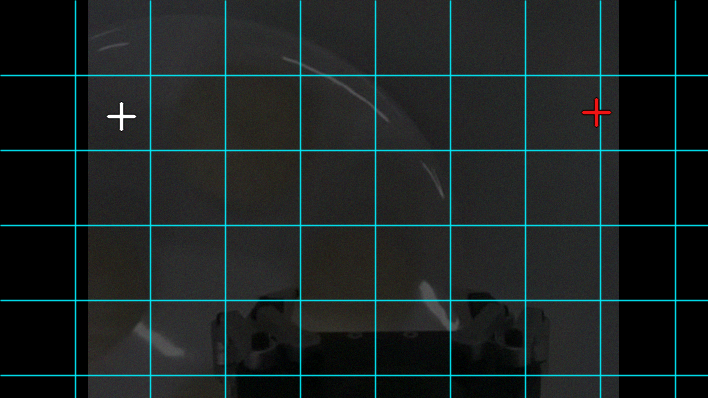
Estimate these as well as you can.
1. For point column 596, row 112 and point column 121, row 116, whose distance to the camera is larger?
point column 596, row 112
